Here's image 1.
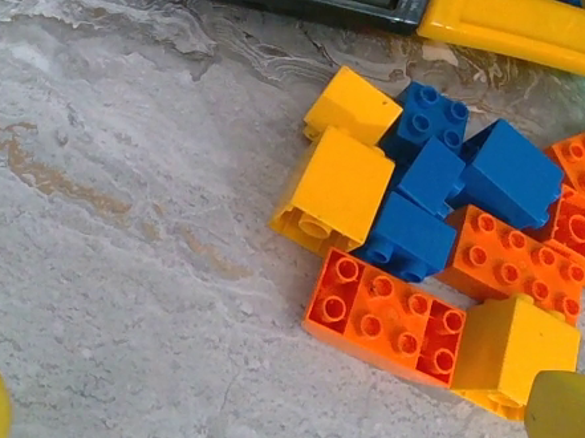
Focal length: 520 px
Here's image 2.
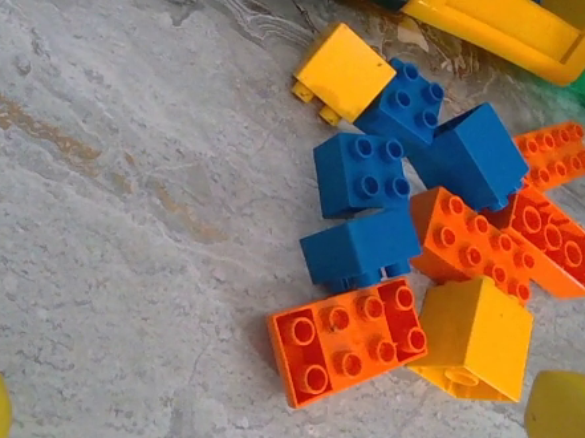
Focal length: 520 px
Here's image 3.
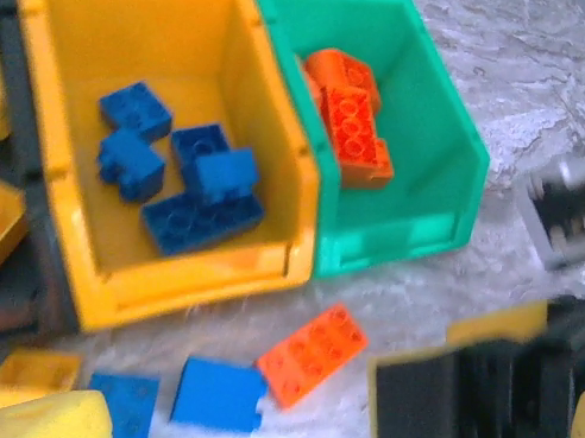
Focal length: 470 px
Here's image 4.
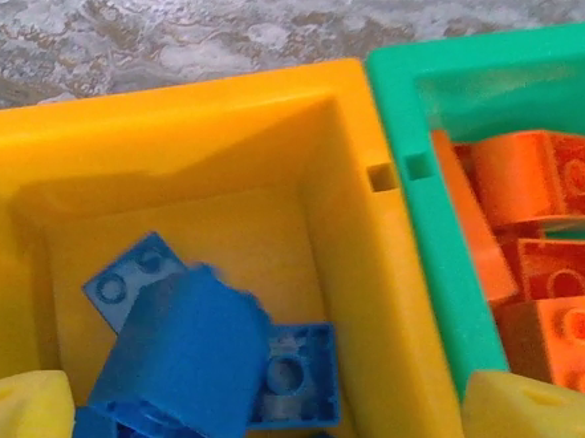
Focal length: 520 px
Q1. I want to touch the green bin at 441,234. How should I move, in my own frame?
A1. 4.2 centimeters to the right; 1.1 centimeters up; 4.3 centimeters forward.

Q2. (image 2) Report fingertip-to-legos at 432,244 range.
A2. Around 14.6 centimeters.

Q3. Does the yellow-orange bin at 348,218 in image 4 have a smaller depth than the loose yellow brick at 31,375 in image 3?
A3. Yes.

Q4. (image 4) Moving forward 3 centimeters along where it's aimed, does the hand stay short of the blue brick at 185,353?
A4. Yes.

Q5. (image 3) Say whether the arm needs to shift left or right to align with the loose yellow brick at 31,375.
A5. Left.

